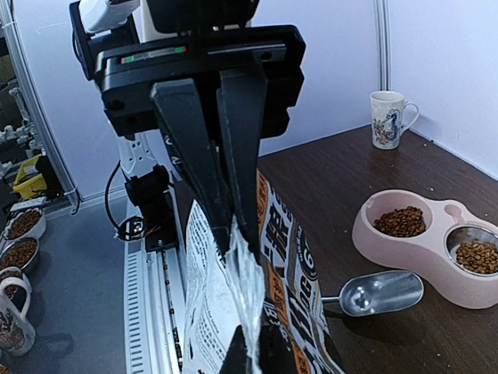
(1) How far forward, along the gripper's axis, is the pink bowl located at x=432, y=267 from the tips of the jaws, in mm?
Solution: 239 mm more.
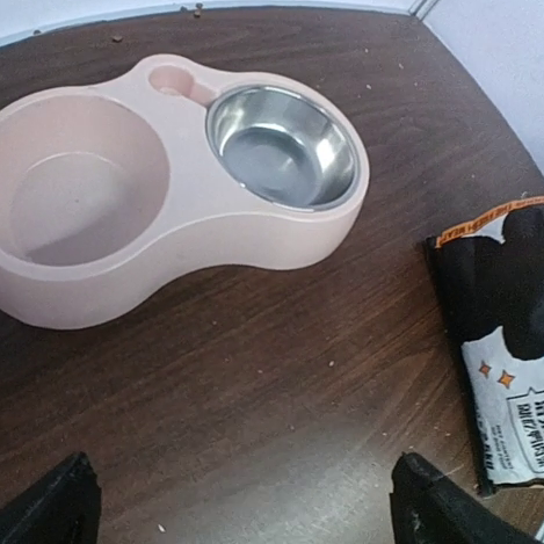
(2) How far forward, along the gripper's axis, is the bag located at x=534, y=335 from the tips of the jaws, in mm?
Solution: 124 mm more.
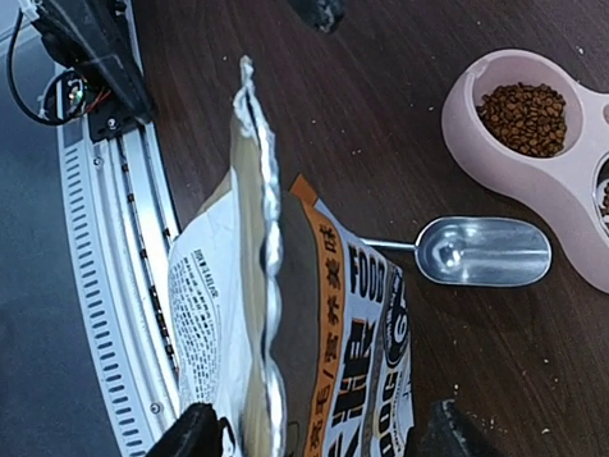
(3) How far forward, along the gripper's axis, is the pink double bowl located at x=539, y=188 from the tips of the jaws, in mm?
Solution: 281 mm more.
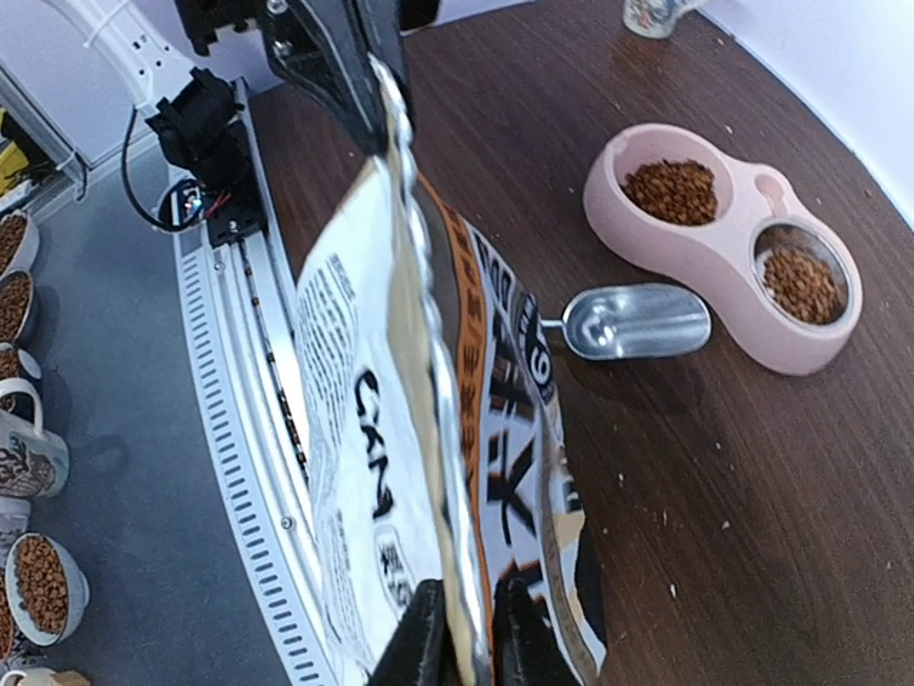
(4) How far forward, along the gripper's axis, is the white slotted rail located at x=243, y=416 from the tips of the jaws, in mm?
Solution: 277 mm more.
